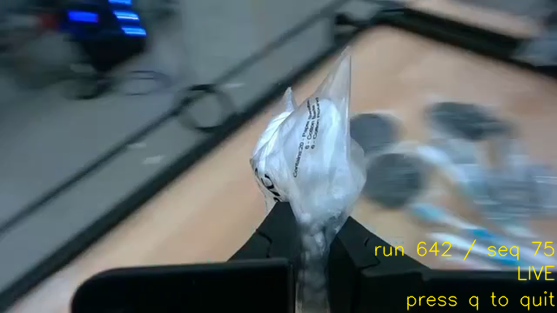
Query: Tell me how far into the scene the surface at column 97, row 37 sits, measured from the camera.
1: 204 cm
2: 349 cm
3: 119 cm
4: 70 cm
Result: 1
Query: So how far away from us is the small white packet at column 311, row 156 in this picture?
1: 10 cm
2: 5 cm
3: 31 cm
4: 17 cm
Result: 1
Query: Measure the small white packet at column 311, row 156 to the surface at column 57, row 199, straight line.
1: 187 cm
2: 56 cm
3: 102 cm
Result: 1
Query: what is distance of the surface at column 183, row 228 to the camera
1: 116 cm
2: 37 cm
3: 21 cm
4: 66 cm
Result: 2
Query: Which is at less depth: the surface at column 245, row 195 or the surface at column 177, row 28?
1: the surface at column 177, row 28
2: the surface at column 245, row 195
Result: 2
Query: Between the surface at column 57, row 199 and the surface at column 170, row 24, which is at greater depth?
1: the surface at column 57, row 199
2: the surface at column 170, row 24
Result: 2
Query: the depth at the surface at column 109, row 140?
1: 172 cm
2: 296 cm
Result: 1
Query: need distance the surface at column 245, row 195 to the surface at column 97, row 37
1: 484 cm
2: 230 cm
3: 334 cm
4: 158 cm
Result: 2
